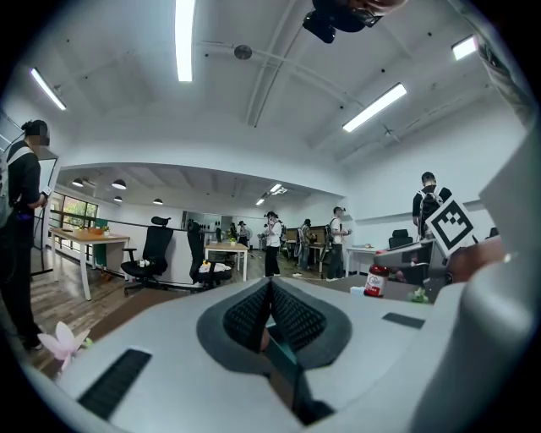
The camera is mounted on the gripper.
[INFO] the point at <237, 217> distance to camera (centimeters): 540.1
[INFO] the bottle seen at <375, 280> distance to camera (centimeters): 21.4
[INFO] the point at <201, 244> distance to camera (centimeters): 184.5
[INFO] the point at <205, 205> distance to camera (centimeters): 492.7
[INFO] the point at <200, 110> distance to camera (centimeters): 213.1
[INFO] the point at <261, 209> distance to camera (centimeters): 570.1
